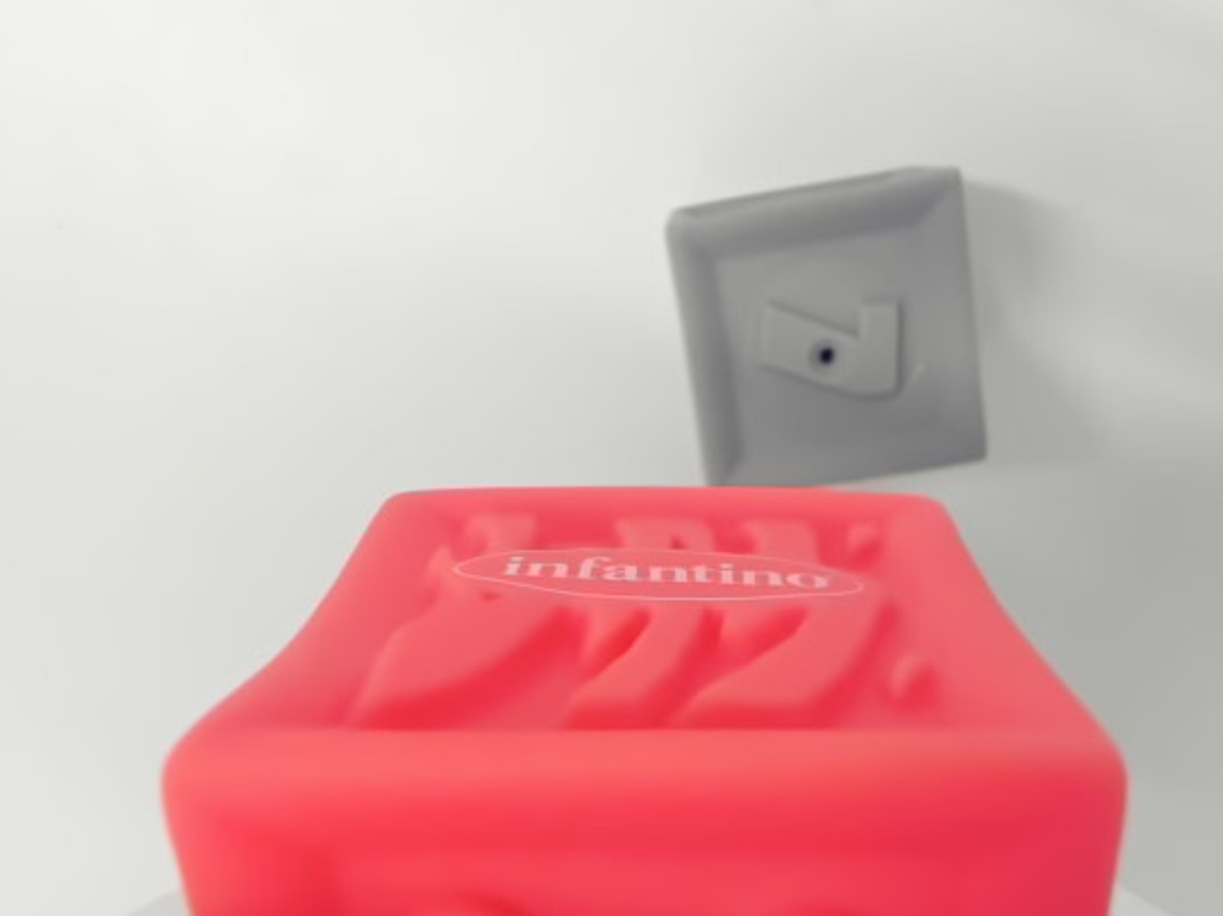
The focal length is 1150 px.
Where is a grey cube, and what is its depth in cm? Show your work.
Position in the image: (826, 298)
Opposite edges: (689, 354), (972, 309)
Span in pixels = sqrt((972 - 689)^2 + (354 - 309)^2) = 287 px
True span ≈ 5.4 cm
Depth = focal length * true span / span in pixels = 1150 * 5.4 / 287 = 21.6 cm
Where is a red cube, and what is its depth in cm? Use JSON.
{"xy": [810, 871], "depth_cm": 7.0}
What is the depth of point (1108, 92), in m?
0.250
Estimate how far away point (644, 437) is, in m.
0.273
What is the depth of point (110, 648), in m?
0.290
